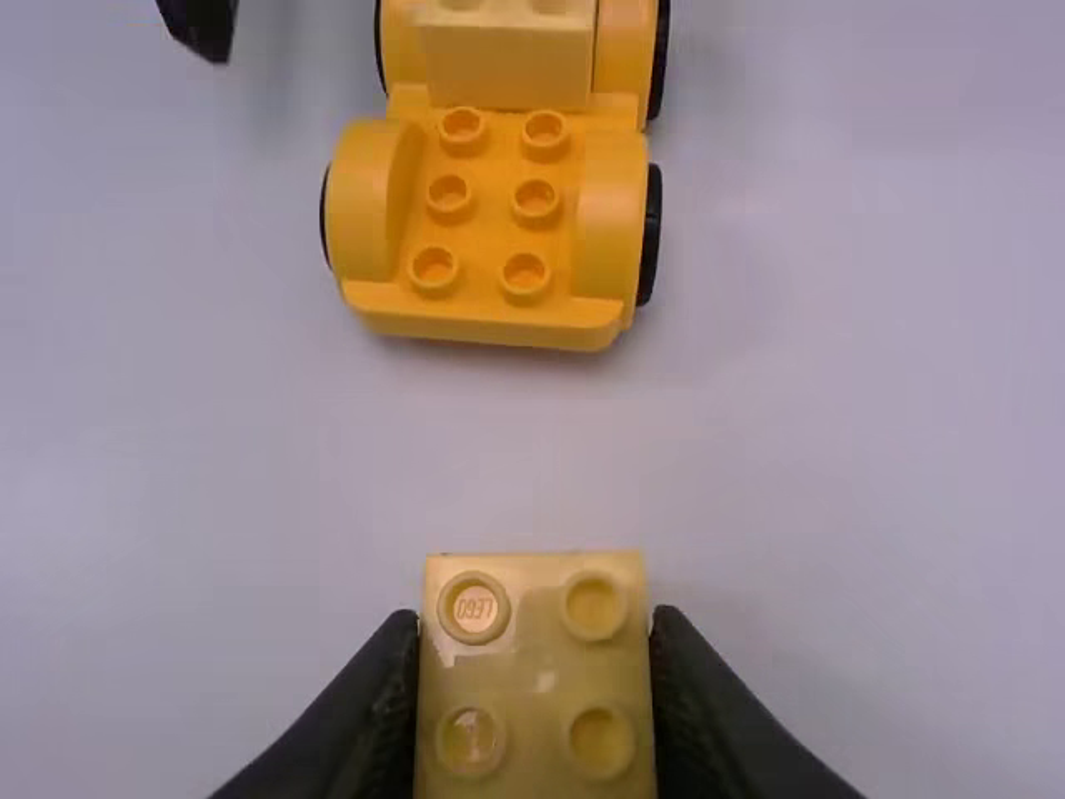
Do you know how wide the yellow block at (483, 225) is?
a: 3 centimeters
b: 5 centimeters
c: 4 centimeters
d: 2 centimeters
b
